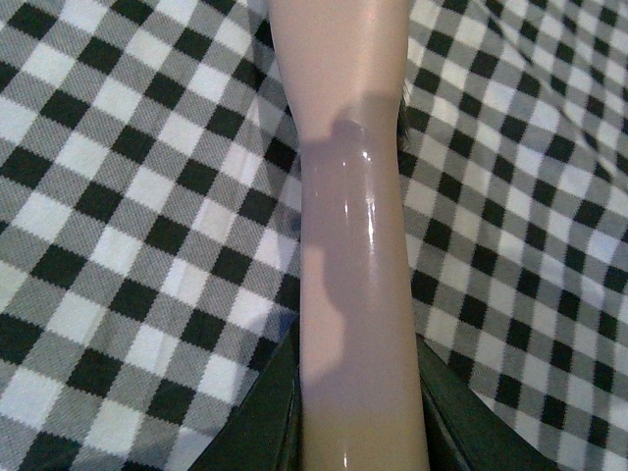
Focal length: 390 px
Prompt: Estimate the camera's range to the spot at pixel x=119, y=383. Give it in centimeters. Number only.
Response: 10.0

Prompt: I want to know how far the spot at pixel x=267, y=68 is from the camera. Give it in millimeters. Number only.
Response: 133

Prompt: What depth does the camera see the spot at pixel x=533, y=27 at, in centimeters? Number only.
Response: 18.4

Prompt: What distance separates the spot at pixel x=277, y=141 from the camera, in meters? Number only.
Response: 0.128

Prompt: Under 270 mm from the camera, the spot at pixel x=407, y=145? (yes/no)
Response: yes

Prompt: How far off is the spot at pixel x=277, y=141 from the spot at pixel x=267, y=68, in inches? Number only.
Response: 1.1

